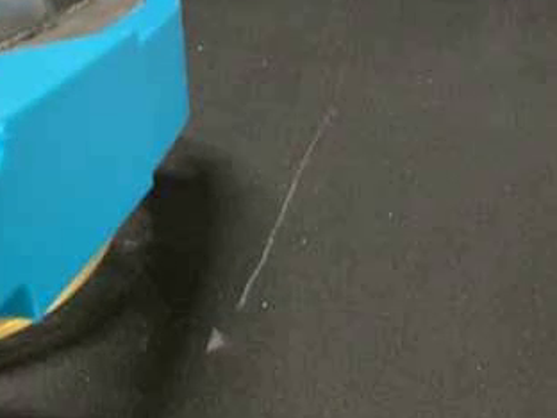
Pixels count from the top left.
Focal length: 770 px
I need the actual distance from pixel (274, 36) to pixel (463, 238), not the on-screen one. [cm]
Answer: approx. 9.7 cm
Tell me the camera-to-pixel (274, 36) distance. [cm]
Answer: approx. 27.0 cm
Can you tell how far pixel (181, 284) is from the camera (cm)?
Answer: approx. 20.3 cm
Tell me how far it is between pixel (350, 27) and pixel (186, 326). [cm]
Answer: approx. 13.8 cm
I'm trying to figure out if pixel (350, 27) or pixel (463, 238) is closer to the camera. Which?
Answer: pixel (463, 238)
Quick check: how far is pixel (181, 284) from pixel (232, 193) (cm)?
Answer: approx. 3.4 cm
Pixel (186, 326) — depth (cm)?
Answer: approx. 19.7 cm
